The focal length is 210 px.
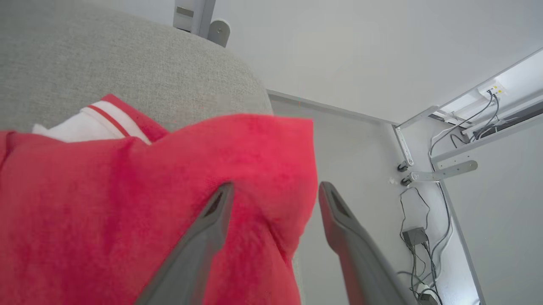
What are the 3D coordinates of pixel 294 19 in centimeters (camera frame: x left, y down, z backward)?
(-5.5, -31.3, -49.4)

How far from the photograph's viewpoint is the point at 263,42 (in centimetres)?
52.9

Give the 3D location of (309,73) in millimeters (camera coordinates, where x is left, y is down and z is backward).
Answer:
(-120, -246, -660)

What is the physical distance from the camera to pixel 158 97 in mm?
225

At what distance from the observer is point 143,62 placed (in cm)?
21.8

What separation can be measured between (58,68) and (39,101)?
0.136ft

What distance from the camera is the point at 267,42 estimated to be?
0.532m

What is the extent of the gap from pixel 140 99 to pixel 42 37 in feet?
0.383

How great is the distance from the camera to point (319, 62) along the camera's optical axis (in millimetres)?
629

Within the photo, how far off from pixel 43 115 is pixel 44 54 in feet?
0.232

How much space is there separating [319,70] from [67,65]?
60.1 cm

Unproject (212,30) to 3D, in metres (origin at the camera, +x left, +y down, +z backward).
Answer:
(0.130, -0.267, -0.460)

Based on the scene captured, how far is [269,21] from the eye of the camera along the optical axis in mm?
481

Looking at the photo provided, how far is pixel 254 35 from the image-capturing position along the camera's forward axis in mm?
504

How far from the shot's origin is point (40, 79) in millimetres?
184

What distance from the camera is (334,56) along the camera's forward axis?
0.616 meters
